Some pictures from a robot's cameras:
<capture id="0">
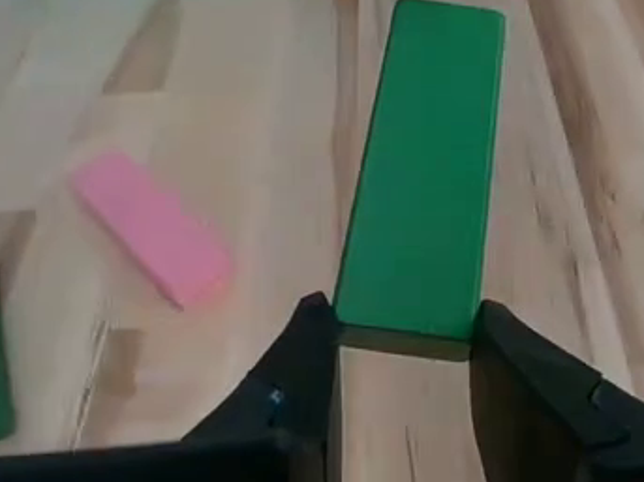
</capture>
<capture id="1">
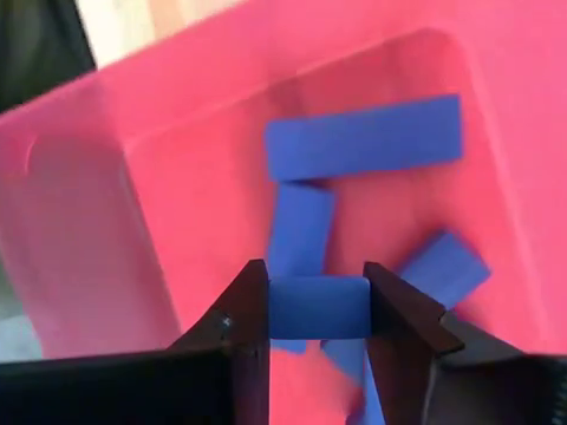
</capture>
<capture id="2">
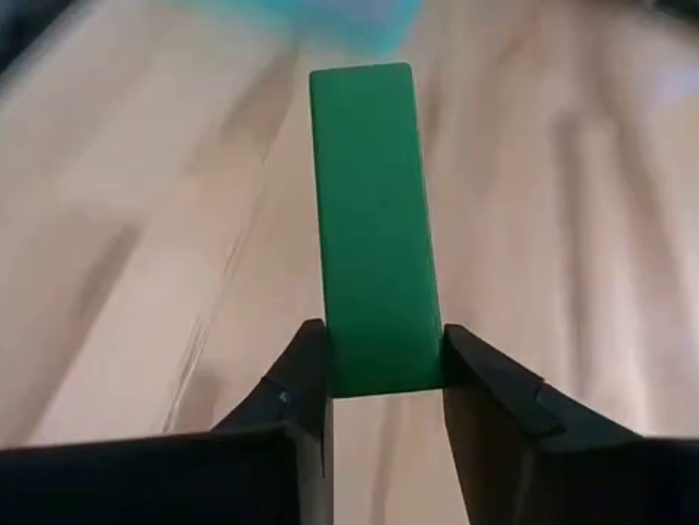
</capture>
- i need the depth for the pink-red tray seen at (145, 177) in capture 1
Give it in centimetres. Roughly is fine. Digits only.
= 19
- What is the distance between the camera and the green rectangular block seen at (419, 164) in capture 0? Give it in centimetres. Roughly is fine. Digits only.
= 11
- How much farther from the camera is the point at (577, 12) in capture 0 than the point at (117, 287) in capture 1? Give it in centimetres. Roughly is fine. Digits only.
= 11
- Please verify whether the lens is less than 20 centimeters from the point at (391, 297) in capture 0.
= Yes.
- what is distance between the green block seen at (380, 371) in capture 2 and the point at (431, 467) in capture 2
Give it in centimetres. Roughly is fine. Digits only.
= 12
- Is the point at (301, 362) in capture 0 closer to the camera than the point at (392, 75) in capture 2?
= Yes.
